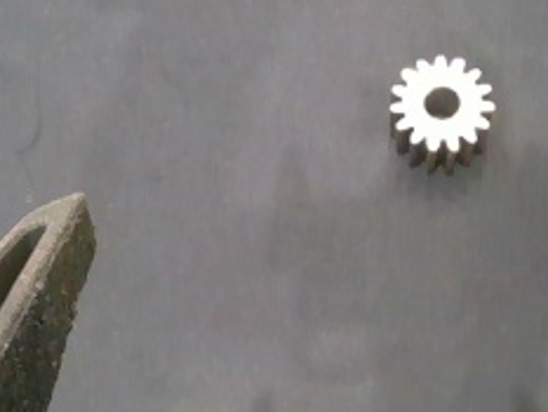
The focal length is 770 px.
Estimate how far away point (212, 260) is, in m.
0.328
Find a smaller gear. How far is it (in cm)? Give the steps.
Position in the image: (438, 111)
Endpoints: (435, 169), (449, 61)
Apparent span = sqrt((449 - 435)^2 + (169 - 61)^2) = 109 px
True span ≈ 4.4 cm
Depth = focal length * true span / apparent span = 770 * 4.4 / 109 = 31.1 cm
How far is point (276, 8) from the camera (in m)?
0.354
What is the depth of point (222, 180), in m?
0.336
